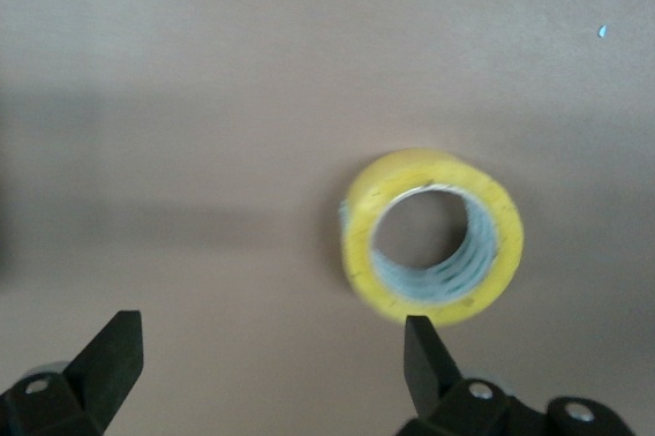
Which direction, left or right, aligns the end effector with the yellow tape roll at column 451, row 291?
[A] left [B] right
[B]
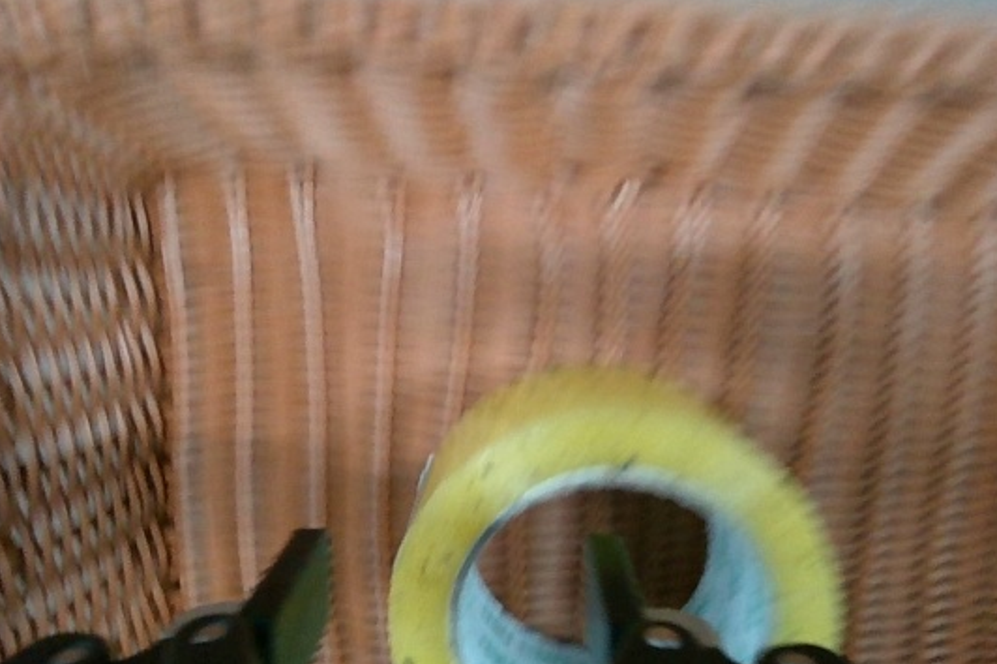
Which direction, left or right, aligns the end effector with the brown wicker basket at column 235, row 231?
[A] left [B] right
[A]
